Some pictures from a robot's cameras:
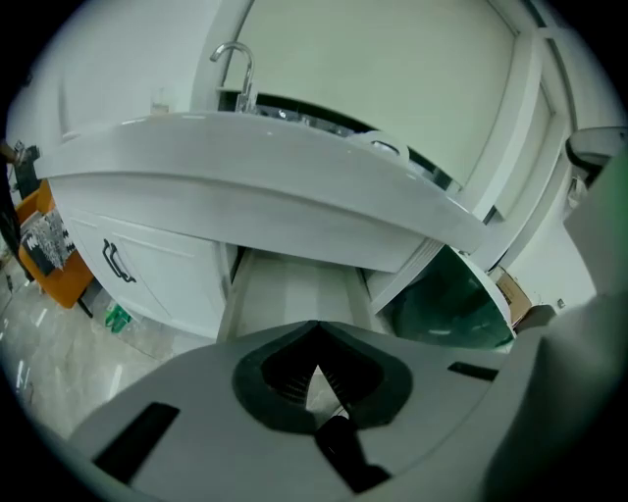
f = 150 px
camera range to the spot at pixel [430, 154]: 602 mm
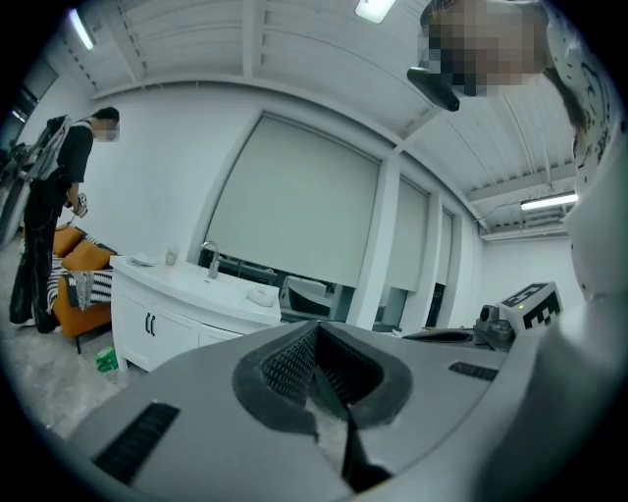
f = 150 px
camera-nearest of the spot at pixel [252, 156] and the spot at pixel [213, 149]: the spot at pixel [213, 149]
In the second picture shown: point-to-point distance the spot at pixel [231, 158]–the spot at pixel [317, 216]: 577 mm
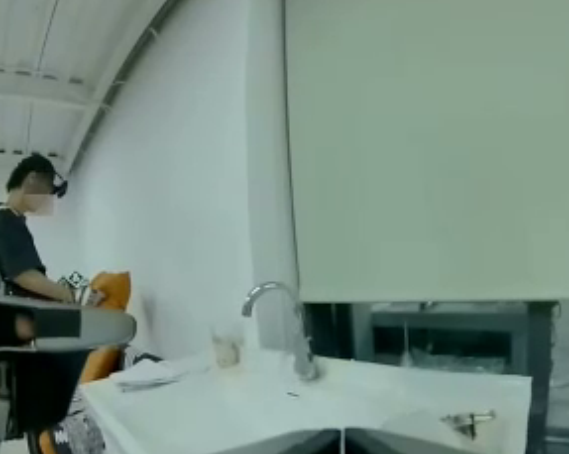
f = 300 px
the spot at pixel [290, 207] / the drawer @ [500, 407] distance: 859 mm
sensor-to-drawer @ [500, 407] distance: 359 mm
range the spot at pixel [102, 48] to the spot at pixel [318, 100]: 2499 mm
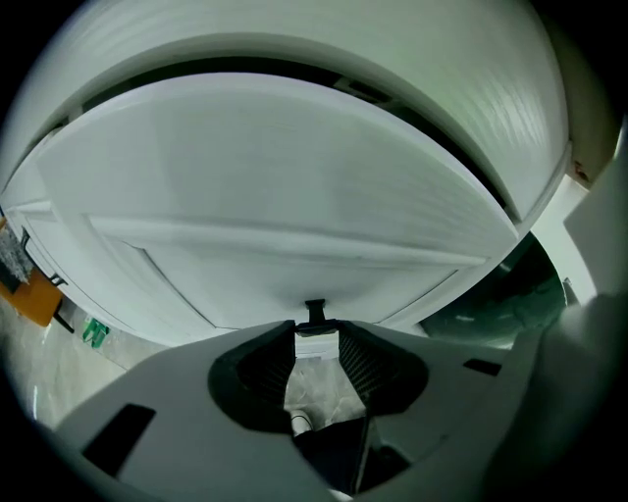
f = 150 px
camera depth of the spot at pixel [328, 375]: 461 mm
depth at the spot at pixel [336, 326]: 95 mm
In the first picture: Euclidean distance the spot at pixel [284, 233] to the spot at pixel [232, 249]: 109 mm
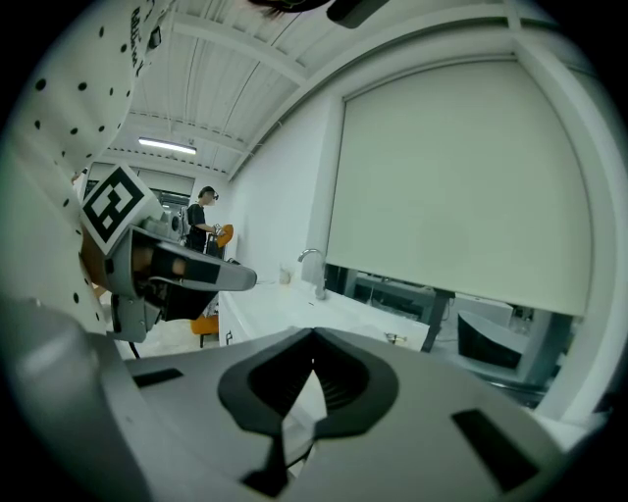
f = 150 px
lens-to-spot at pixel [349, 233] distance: 938 mm
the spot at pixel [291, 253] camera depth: 1089 mm
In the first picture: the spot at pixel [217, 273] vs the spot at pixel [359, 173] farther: the spot at pixel [217, 273]
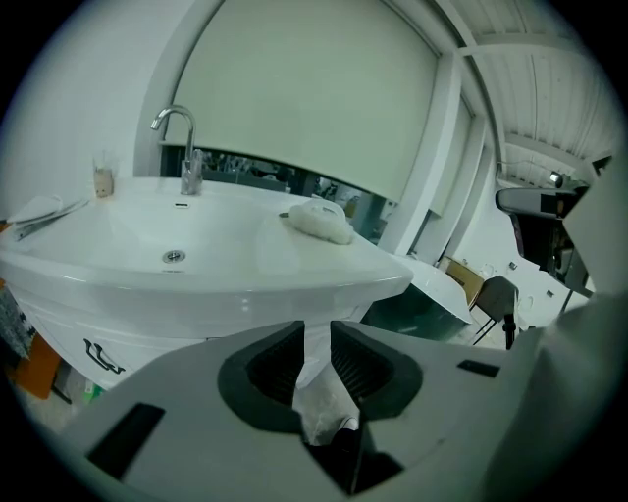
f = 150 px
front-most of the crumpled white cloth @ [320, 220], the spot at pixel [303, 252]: the spot at pixel [303, 252]
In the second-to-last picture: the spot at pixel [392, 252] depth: 722 mm
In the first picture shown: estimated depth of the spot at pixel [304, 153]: 97 mm
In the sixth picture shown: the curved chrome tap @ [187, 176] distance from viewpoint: 325 mm
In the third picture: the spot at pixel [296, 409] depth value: 572 mm
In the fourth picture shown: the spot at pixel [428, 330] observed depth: 611 mm
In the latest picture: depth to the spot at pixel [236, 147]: 524 mm
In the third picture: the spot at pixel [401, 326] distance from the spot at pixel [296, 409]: 889 mm
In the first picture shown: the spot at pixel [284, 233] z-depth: 174 mm
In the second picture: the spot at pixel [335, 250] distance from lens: 895 mm
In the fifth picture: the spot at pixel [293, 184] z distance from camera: 1181 mm
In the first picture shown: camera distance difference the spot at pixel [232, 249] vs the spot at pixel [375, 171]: 112 mm
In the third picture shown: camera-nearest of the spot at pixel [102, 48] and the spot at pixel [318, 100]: the spot at pixel [318, 100]
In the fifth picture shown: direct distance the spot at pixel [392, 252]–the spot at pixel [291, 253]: 693 mm
